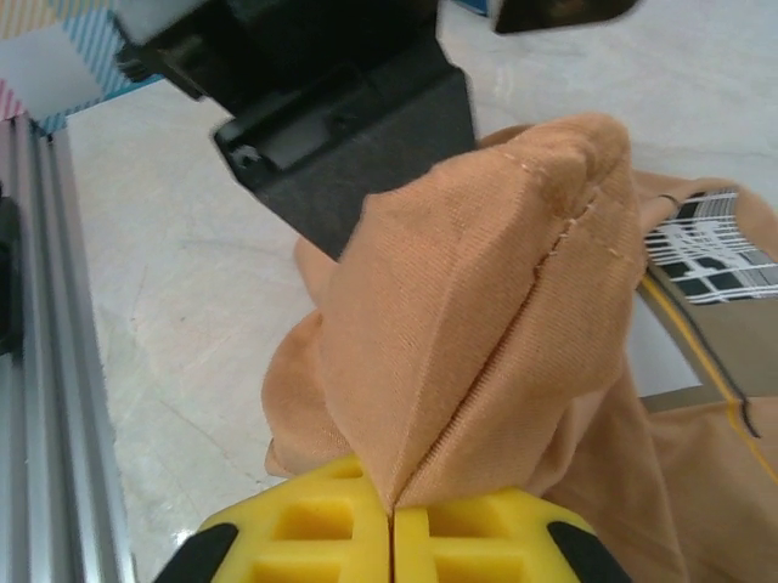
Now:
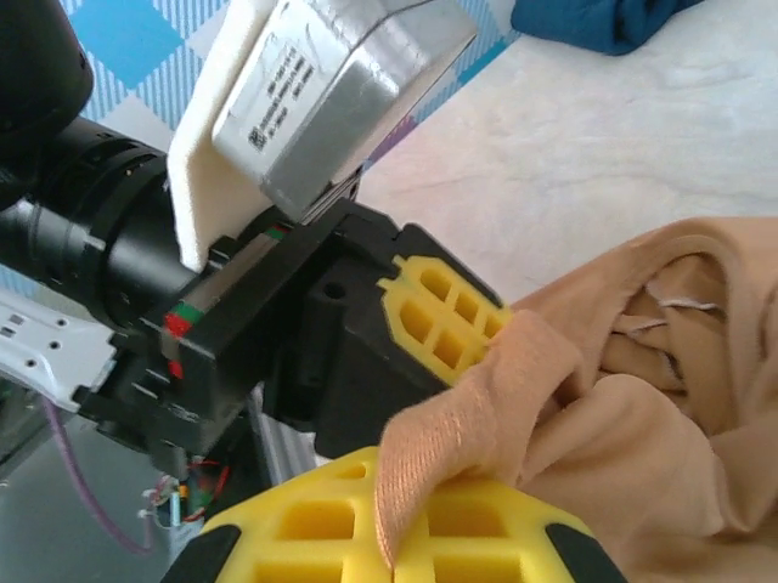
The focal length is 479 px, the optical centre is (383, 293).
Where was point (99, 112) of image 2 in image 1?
out of view
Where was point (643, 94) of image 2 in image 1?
[505, 49]
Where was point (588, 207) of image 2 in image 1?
hidden
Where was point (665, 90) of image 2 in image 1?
[522, 50]
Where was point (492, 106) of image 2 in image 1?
hidden
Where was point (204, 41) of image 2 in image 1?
out of view
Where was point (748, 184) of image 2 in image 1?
hidden
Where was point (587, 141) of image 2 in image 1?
hidden
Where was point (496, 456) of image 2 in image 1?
moved
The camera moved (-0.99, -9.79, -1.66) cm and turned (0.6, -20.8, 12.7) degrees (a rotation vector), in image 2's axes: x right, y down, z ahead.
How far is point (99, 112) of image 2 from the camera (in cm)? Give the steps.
Same point in image 1: out of view, so can't triangulate
Estimated depth ≈ 55.3 cm
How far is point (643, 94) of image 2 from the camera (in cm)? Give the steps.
Same point in image 1: (505, 49)
Lens distortion: small
Without the rotation = (505, 49) rotated by (-0.6, 20.8, -12.7) degrees = (645, -27)
Parallax in y = -27 - 94 = -121 px
Pixels from centre = -27 - 293 = -320 px
Depth = (focal length × move down - pixels from centre × move ahead) / parallax = (479 × (-9.79) - (-320) × (-1.66)) / (-121) = (-4689.41 - 531.2) / (-121) = -5220.61 / (-121) = 43.1 cm
